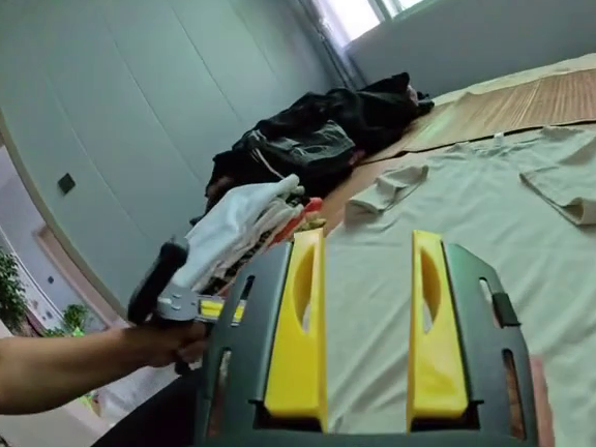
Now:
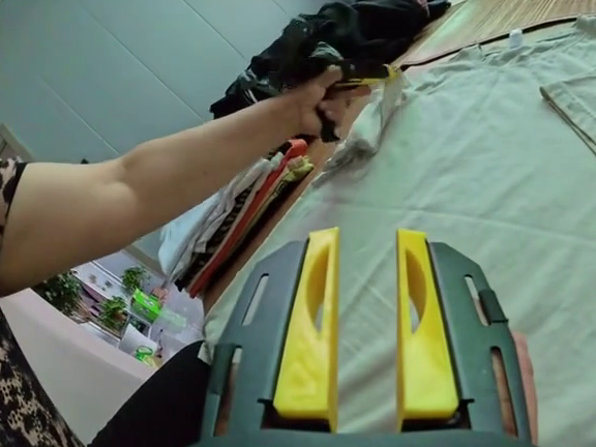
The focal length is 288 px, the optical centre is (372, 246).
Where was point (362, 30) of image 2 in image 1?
[365, 116]
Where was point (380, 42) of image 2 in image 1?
[379, 129]
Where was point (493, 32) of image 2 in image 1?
[478, 132]
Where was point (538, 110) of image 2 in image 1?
[518, 187]
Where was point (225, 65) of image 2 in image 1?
[222, 124]
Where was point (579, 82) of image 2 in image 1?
[545, 170]
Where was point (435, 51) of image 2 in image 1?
[429, 143]
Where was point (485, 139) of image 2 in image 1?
[484, 204]
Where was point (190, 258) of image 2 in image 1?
[208, 281]
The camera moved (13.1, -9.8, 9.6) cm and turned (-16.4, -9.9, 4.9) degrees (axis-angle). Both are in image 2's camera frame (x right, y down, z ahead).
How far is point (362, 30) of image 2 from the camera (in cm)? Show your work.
Same point in image 1: (365, 116)
Lens distortion: too large to triangulate
Depth ≈ 86.6 cm
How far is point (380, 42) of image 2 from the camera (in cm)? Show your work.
Same point in image 1: (379, 129)
Lens distortion: too large to triangulate
Depth ≈ 84.3 cm
